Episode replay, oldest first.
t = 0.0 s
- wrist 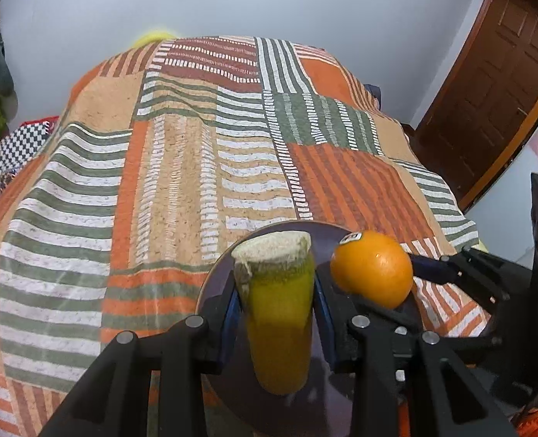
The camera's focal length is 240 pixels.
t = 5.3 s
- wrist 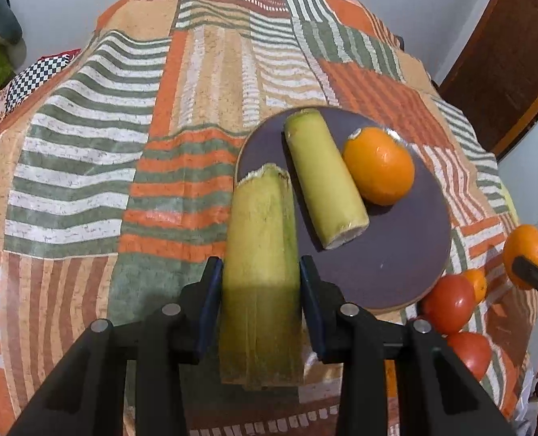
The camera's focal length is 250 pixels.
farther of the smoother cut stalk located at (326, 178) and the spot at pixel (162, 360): the smoother cut stalk located at (326, 178)
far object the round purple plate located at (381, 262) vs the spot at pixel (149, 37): the spot at pixel (149, 37)
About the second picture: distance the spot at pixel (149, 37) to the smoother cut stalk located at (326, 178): 30.2 centimeters
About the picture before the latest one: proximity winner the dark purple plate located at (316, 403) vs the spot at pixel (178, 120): the dark purple plate located at (316, 403)
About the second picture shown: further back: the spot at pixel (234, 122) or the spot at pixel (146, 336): the spot at pixel (234, 122)
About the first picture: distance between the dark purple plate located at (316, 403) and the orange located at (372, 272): 10.7 centimeters
